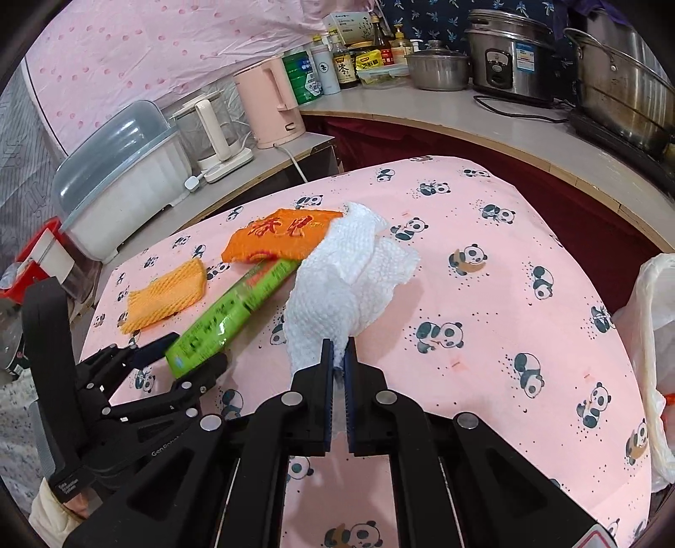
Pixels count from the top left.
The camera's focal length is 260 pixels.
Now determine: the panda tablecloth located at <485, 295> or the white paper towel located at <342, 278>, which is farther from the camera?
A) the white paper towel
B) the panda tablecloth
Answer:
B) the panda tablecloth
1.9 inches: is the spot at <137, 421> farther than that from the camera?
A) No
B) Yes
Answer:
B) Yes
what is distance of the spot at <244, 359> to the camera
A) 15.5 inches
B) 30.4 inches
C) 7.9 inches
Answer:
C) 7.9 inches
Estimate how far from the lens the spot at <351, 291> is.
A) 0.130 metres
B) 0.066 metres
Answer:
A) 0.130 metres
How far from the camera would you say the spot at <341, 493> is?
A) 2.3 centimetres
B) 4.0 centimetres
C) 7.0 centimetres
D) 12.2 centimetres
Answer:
D) 12.2 centimetres
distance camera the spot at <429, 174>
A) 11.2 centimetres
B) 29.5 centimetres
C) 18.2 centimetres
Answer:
B) 29.5 centimetres
